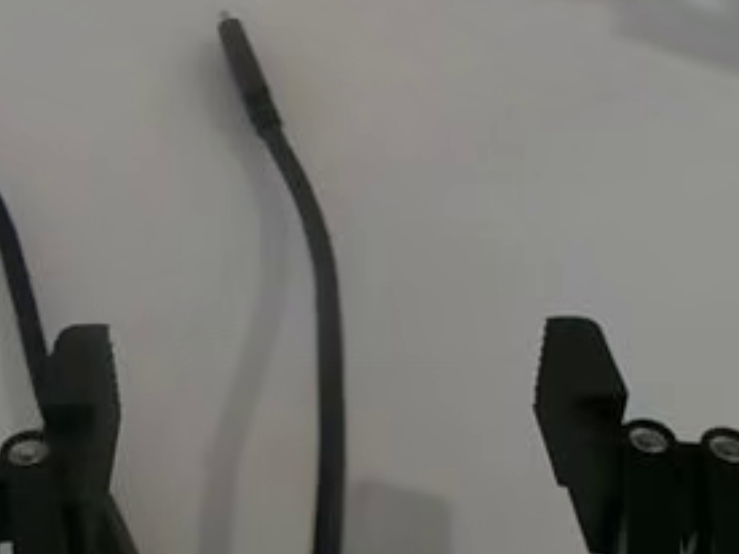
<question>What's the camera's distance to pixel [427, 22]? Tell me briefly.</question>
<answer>Roughly 11.4 inches.</answer>
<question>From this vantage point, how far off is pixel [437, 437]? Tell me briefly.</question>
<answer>The camera is 8.1 inches from pixel [437, 437].</answer>
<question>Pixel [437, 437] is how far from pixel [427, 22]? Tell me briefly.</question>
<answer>Estimated: 5.2 inches.</answer>
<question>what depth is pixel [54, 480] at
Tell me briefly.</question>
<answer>Around 5.6 inches.</answer>
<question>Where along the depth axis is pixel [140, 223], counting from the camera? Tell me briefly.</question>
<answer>Its depth is about 9.4 inches.</answer>
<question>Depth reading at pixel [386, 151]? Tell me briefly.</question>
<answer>Estimated at 10.1 inches.</answer>
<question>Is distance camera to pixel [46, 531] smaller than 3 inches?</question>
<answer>No.</answer>
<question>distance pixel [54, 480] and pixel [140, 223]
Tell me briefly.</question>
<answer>It comes to 4.1 inches.</answer>
